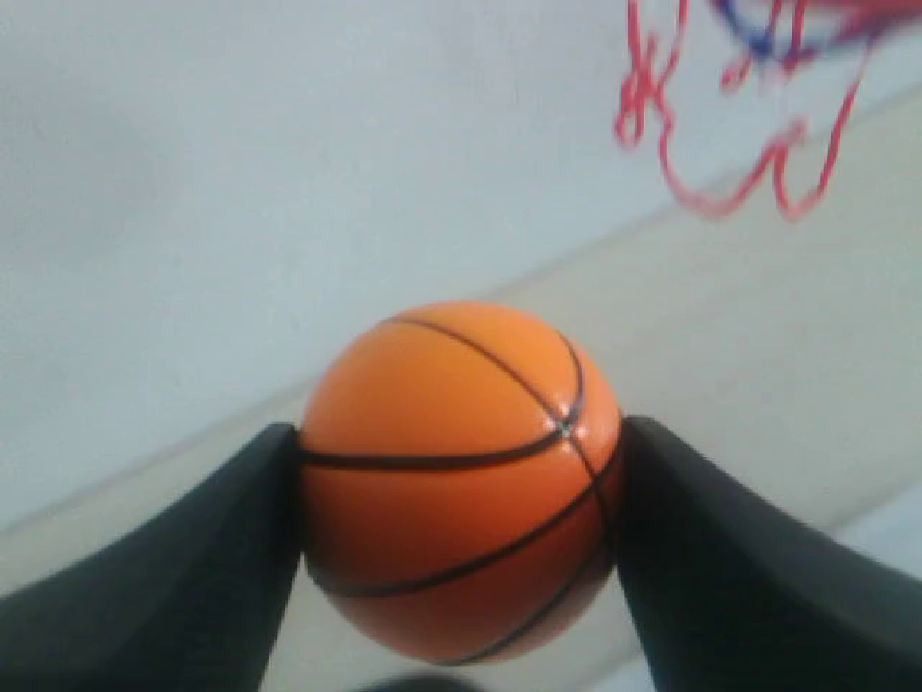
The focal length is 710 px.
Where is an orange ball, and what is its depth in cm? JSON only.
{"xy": [463, 472], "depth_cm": 9.3}
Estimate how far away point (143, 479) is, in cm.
31.7
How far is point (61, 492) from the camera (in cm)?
31.9
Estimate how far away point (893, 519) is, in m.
0.271
